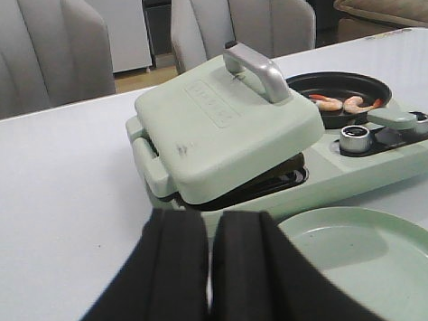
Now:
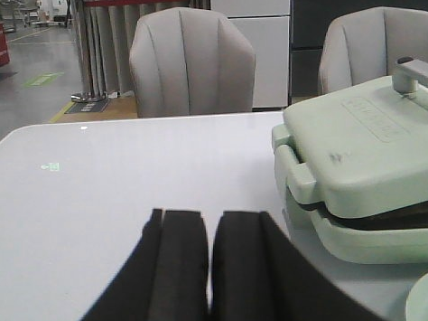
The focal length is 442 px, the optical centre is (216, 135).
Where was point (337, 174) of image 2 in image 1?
[184, 167]
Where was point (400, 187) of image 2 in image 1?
[236, 169]
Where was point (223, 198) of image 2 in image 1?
[92, 197]
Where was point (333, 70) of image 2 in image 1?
[184, 34]
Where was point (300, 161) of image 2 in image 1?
[155, 153]
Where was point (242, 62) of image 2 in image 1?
[93, 32]
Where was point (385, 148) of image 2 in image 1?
[222, 134]
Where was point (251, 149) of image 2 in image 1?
[113, 137]
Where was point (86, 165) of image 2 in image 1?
out of view
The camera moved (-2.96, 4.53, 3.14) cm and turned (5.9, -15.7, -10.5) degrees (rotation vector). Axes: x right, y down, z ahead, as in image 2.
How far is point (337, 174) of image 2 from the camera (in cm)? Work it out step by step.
Same point in image 1: (184, 167)
Lens distortion: small
Without the rotation = (184, 167) rotated by (-5.9, 15.7, 10.5) degrees = (296, 219)
Parallax in y = 219 - 174 = 45 px
Pixels from centre = 219 - 135 = 84 px
Depth = (focal length * move down - pixels from centre * move ahead) / parallax = (442 * 4.53 - 84 * 3.14) / 45 = (2002.26 - 263.76) / 45 = 1738.5 / 45 = 38.6 cm
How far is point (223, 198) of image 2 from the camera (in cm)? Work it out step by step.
Same point in image 1: (92, 197)
Lens distortion: small
Without the rotation = (92, 197) rotated by (-5.9, 15.7, 10.5) degrees = (202, 228)
Parallax in y = 228 - 198 = 30 px
Pixels from centre = 228 - 135 = 93 px
Depth = (focal length * move down - pixels from centre * move ahead) / parallax = (442 * 4.53 - 93 * 3.14) / 30 = (2002.26 - 292.02) / 30 = 1710.24 / 30 = 57.0 cm
